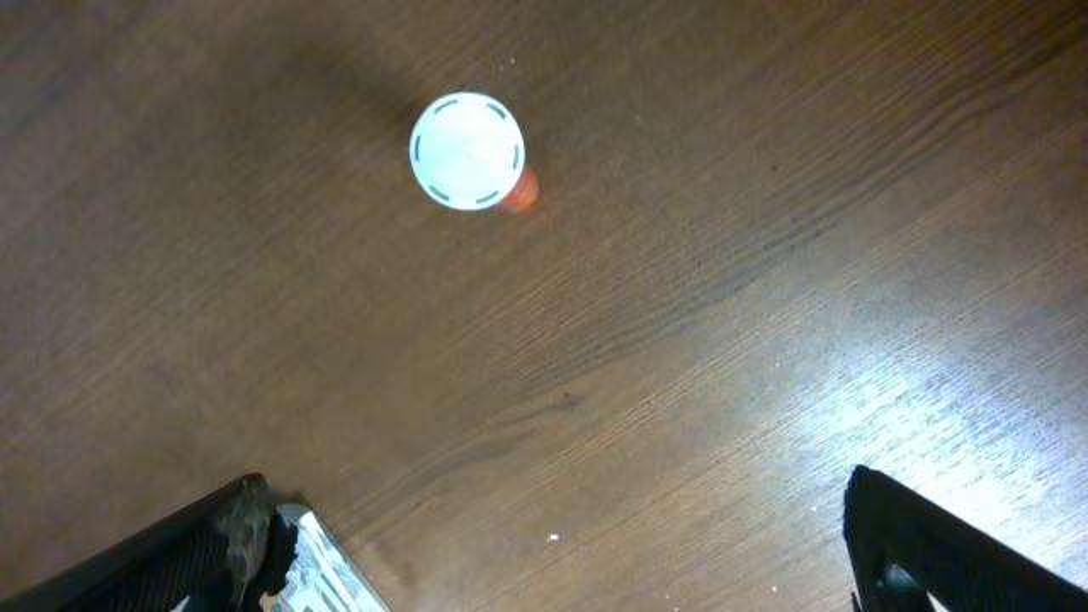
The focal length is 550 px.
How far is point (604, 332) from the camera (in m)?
0.31
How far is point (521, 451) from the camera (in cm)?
32.2
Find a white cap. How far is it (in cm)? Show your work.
Position in the image: (466, 147)
Edges: (467, 92), (467, 209)
Span in pixels = 209 − 92 = 117 px
Physical span ≈ 3.5 cm
Depth = focal length × physical span ÷ span in pixels = 550 × 3.5 ÷ 117 = 16.5 cm
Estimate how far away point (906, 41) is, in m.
0.28
